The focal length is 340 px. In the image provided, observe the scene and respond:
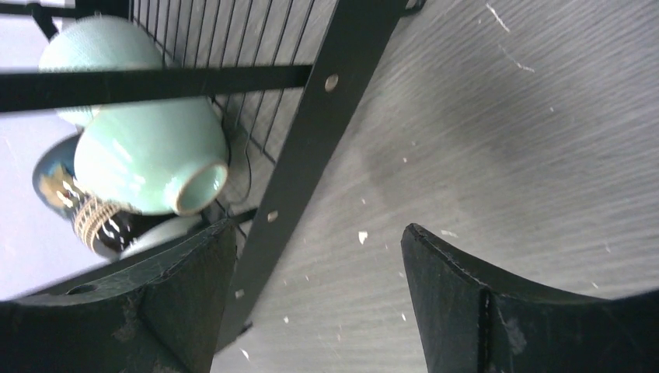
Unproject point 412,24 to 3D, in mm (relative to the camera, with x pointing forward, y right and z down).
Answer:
(180, 47, -90)

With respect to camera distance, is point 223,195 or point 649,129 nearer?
point 649,129

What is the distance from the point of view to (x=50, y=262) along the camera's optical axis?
2.100 feet

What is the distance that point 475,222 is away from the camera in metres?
0.184

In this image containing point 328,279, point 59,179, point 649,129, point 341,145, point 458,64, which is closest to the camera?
point 649,129

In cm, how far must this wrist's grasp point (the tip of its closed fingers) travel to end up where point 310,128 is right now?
5.9

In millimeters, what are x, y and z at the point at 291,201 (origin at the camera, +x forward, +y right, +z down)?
(224, -23, 7)

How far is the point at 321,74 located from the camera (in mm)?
154

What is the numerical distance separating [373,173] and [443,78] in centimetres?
7.3

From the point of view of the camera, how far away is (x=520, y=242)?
0.171 meters

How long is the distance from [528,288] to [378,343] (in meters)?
0.205

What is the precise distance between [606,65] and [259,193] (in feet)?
0.835

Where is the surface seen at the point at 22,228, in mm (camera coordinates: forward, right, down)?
(630, -574, 72)

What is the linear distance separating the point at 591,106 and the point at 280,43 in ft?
0.639

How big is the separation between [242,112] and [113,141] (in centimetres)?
10.8

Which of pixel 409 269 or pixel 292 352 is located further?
pixel 292 352

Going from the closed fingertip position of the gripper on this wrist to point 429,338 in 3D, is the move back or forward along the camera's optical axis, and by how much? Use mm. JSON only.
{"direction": "back", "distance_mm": 37}

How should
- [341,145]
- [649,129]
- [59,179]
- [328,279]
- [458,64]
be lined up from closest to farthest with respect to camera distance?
[649,129] → [458,64] → [341,145] → [328,279] → [59,179]

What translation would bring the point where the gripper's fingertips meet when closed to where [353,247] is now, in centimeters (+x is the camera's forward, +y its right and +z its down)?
(10.1, 2.4, 2.4)

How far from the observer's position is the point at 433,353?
0.358 ft

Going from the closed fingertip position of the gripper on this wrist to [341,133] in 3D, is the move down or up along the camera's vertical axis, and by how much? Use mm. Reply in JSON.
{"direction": "up", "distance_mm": 53}

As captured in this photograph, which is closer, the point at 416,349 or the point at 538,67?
the point at 538,67

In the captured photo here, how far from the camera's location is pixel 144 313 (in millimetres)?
74

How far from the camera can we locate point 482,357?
7.6 cm

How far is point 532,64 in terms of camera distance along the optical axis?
0.149 metres

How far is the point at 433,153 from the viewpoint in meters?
0.191

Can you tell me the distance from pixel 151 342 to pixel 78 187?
31.6 centimetres
